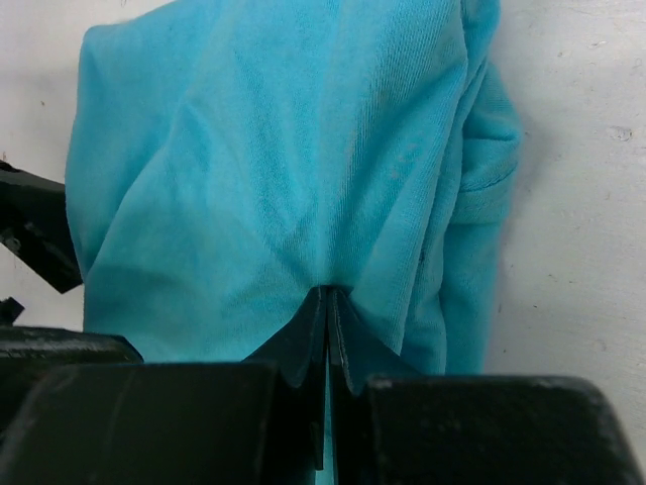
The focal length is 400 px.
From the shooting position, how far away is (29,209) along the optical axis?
7.14 inches

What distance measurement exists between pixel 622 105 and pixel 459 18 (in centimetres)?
4.9

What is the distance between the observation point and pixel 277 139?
0.137m

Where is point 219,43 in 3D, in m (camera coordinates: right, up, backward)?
(-0.040, 0.074, -0.142)

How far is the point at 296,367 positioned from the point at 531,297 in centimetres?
8.5

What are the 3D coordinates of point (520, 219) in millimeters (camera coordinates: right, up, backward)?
(59, 9, -122)

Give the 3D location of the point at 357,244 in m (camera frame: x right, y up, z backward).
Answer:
(0.008, 0.002, -0.123)

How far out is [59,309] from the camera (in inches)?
11.13

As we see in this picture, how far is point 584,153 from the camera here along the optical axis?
0.111 m

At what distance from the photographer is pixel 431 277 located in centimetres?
12.0

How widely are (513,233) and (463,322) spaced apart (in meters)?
0.032

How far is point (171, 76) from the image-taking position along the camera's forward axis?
163mm

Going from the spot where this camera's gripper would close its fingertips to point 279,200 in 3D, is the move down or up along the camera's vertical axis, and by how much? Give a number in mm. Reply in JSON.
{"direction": "up", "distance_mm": 35}

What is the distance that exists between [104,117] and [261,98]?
90mm

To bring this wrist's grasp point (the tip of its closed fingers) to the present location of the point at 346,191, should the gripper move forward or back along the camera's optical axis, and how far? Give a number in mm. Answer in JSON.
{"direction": "back", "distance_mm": 32}

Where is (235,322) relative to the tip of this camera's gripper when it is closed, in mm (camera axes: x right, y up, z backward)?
(-35, -10, -3)

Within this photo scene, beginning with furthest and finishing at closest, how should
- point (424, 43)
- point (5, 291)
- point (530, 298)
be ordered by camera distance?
point (5, 291) > point (530, 298) > point (424, 43)

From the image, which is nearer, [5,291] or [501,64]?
[501,64]

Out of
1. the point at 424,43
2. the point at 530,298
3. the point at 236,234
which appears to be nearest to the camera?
the point at 424,43

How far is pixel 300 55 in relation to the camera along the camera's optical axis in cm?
12.9

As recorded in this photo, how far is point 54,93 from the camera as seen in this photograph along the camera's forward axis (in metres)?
0.233

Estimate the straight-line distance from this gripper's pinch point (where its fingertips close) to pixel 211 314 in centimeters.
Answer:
4.8

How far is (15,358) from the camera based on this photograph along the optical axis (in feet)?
0.345

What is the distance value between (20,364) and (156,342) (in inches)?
2.65

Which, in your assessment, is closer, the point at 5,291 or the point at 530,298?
the point at 530,298

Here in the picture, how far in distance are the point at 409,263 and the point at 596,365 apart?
0.067m

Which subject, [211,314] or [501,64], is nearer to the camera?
[501,64]
